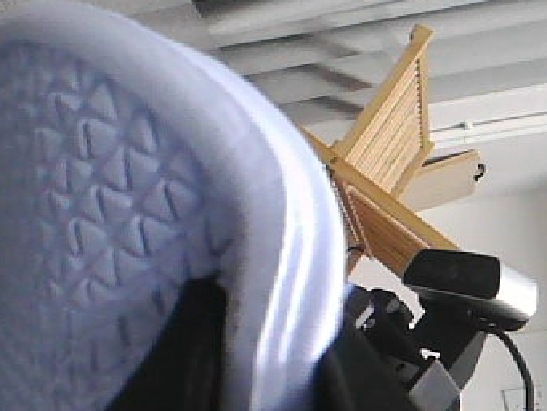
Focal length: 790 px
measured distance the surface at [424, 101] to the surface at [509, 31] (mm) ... 157
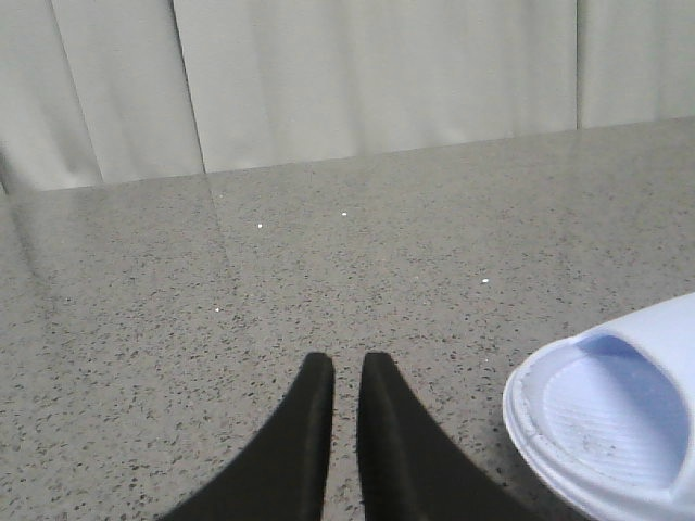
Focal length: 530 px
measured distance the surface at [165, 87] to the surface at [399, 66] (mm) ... 257
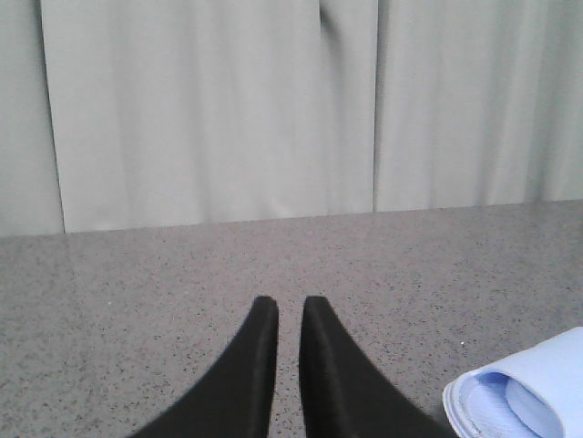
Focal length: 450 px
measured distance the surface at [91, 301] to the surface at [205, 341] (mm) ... 136
